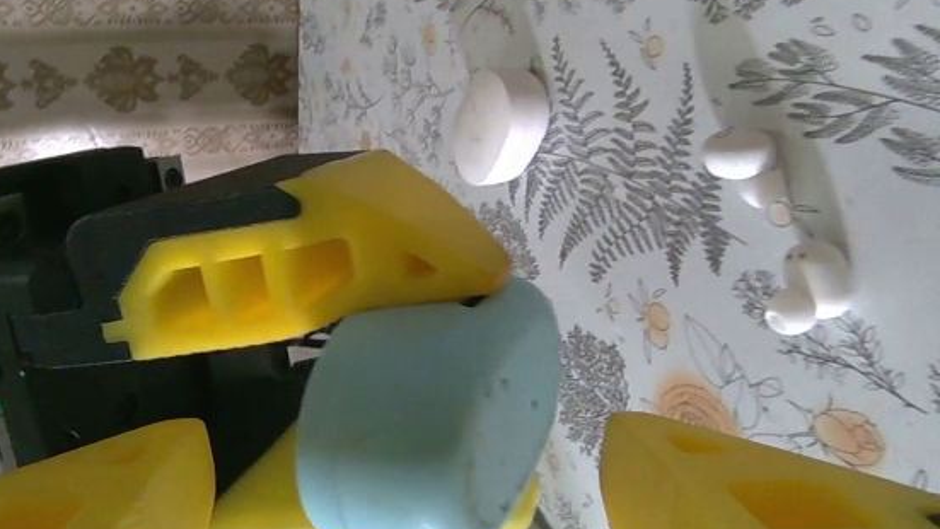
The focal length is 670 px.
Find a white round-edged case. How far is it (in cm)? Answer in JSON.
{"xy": [500, 125], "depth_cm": 29.0}
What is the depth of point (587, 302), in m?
0.288
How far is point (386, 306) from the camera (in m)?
0.108
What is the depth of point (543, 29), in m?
0.294
